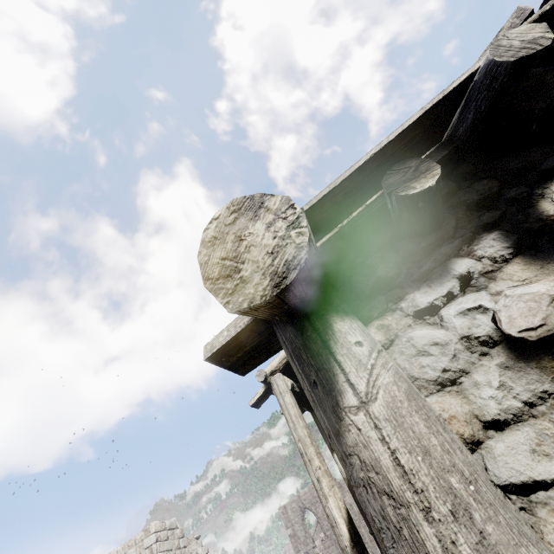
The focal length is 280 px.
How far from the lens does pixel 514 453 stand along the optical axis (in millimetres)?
1044

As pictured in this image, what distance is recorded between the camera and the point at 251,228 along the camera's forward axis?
4.23 ft

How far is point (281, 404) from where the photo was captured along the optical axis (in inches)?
269

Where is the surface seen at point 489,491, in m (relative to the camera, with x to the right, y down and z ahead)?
(0.74, 0.75, 0.97)

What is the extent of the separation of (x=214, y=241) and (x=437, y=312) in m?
1.21

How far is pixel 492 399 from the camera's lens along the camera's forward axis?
1167 mm

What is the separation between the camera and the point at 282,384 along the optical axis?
7.07 metres

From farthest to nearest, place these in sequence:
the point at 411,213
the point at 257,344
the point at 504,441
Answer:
the point at 257,344 > the point at 411,213 > the point at 504,441

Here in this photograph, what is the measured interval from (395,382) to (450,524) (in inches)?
19.6

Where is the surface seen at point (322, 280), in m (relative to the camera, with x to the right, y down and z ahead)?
(0.31, 0.03, 1.88)

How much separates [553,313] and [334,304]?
961 mm

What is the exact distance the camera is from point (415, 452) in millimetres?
1062

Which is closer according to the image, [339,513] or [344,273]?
[344,273]

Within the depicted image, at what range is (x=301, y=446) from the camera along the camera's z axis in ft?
19.9

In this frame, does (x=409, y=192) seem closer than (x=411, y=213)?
Yes

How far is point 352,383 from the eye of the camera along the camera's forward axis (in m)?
1.31

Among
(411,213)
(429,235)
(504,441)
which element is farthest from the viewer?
(429,235)

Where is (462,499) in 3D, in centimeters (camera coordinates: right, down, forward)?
(63, 76, 94)

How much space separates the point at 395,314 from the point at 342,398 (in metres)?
0.58

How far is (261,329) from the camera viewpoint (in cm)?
199

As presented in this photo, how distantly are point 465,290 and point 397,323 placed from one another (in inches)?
15.0

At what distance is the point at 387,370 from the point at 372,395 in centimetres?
16

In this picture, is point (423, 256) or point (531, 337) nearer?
point (531, 337)
